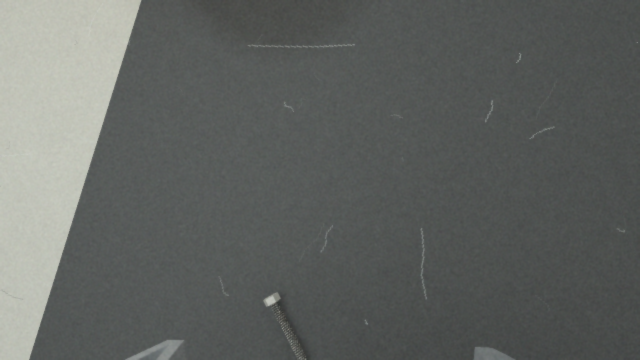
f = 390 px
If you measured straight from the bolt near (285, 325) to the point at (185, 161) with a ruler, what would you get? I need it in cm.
About 8.7 cm
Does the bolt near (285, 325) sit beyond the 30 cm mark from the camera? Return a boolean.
False
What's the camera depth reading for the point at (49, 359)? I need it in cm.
About 17.4 cm
